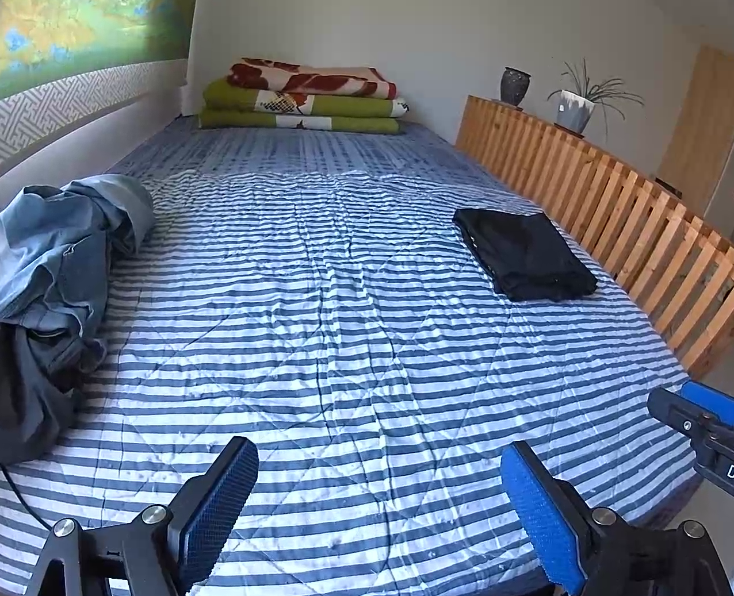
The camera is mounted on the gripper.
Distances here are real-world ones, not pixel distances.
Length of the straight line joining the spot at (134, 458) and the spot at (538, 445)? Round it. around 45 centimetres
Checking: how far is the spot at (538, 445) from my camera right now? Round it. around 35 centimetres
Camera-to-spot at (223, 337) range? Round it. around 42 centimetres
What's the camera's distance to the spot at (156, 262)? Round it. around 53 centimetres
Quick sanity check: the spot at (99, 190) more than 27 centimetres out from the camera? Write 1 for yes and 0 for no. 1
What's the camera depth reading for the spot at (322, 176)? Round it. around 92 centimetres
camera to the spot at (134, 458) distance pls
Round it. around 27 centimetres
